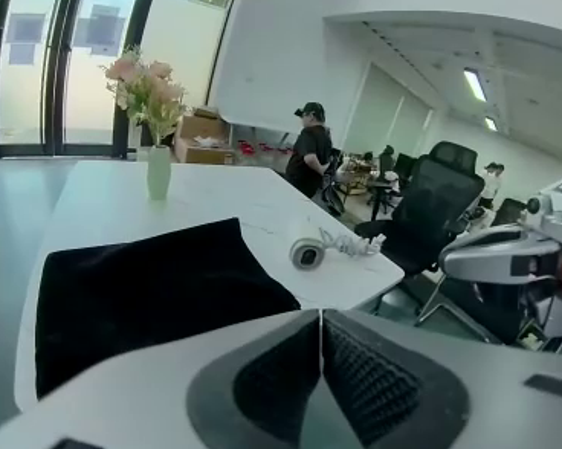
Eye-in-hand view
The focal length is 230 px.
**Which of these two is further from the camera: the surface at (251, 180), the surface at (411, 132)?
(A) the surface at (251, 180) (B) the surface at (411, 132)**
(B) the surface at (411, 132)

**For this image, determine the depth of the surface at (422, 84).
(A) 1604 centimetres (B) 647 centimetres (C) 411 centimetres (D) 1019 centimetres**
(C) 411 centimetres

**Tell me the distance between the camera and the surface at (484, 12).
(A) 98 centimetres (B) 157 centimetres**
(A) 98 centimetres

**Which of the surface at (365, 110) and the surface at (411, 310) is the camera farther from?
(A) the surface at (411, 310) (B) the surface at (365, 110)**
(B) the surface at (365, 110)

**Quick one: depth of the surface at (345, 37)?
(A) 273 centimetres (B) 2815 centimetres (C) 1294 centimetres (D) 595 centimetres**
(A) 273 centimetres

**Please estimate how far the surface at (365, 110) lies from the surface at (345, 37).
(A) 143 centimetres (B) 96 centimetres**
(A) 143 centimetres

